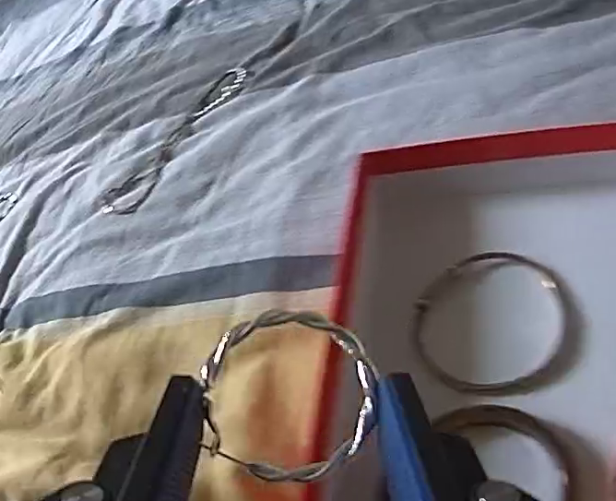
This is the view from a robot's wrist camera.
Point (80, 367) is at a depth of 29.3 cm.
In this image, the depth of point (253, 204) is roughly 34.7 cm.
The distance between the lens and point (472, 322) is 24.6 cm.
The real-world distance between point (497, 232) and point (577, 215) is approximately 4.3 cm.
Seen from the camera, point (243, 77) lies at a depth of 46.1 cm.
Seen from the camera, point (577, 215) lies at a depth of 26.0 cm.
The distance from the camera to point (497, 232) is 27.1 cm.
The range from the camera to point (607, 320) is 22.3 cm.
